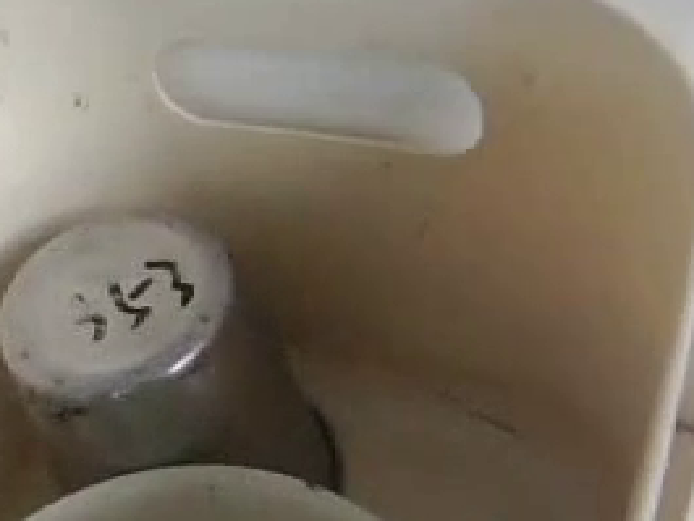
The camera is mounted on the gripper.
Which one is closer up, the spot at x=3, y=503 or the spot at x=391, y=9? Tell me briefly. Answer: Should be the spot at x=391, y=9.
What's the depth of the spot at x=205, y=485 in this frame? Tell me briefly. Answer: Maybe 28.1 cm.
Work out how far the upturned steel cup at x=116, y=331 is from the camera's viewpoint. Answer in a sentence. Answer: The depth is 28.0 cm.
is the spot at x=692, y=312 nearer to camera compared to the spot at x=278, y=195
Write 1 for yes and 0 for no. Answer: 1
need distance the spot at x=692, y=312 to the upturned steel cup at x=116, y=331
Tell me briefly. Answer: approx 13.4 cm
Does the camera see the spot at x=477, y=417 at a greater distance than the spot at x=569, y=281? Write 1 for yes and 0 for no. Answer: 1
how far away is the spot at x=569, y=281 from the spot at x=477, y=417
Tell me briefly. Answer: Looks like 7.2 cm.
